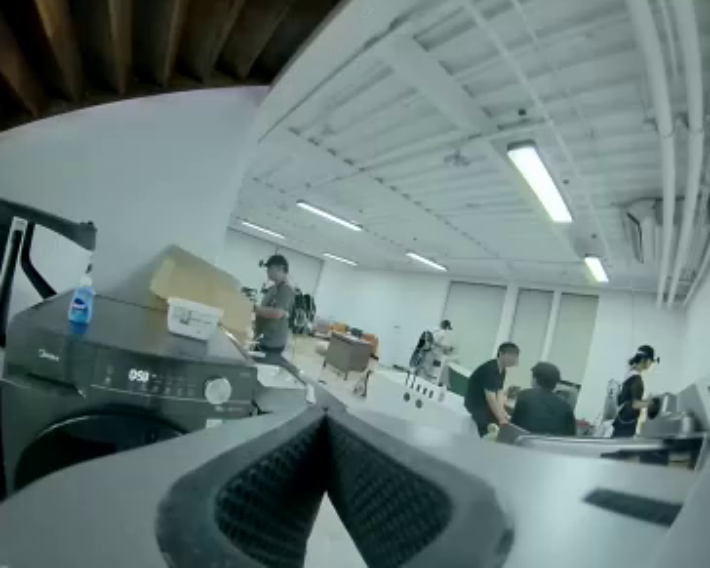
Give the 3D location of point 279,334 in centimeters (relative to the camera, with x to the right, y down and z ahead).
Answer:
(-61.6, 42.7, 236.2)

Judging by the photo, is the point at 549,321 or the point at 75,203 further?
the point at 549,321

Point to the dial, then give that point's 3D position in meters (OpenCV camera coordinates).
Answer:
(215, 393), at (-0.322, 0.263, 0.623)

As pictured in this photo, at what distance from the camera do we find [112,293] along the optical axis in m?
1.483

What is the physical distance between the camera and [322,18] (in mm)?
1286

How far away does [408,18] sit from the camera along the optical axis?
1.054 m

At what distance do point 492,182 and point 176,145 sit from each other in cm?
284.0

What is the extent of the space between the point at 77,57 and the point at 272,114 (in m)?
1.465

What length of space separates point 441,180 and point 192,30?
2687 millimetres

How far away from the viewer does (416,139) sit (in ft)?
8.113

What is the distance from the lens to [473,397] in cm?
252.4

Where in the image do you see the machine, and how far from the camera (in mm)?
(108, 397), 480 mm

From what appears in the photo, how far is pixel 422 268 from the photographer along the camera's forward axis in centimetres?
571.0

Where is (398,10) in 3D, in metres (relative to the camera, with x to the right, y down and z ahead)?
(0.239, -1.242, 1.041)

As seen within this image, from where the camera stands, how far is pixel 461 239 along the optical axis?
4537 millimetres

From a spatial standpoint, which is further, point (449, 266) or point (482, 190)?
point (449, 266)

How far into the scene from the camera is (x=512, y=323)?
5285mm

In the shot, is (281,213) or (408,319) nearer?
(281,213)

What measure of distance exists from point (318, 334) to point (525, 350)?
158.02 inches
